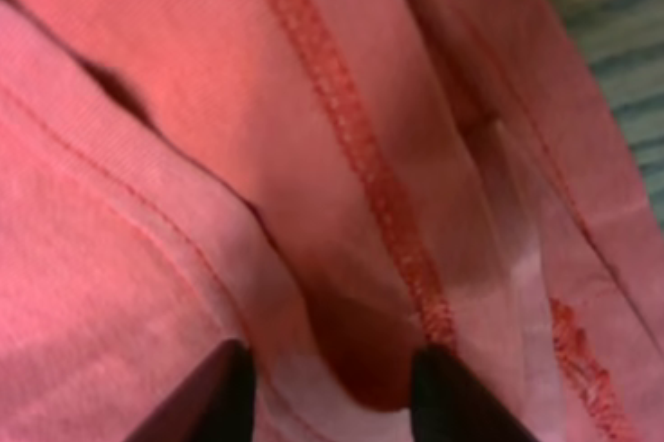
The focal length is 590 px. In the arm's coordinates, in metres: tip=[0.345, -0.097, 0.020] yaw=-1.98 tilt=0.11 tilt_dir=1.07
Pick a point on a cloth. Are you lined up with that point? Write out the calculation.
Cloth: pixel (213, 121)
Where the gripper would land: (342, 295)
Error right in the picture ~ -0.025 m
Error up in the picture ~ 0.034 m
Picture right, in the arm's axes = (cos(yaw), sin(yaw)) = (cos(-1.98), sin(-1.98)) = (-0.398, -0.917)
Picture up, in the arm's axes = (-sin(yaw), cos(yaw)) = (0.917, -0.398)
Move = error right * picture right + error up * picture up = -0.025 * (-0.398, -0.917) + 0.034 * (0.917, -0.398) = (0.041, 0.009) m
Goal = tip + move = (0.345, -0.097) + (0.041, 0.009) = (0.386, -0.088) m
Length of the move = sqrt(0.041**2 + 0.009**2) = 0.042 m
Lined up (within 0.02 m)? 0.042 >= 0.02, so no
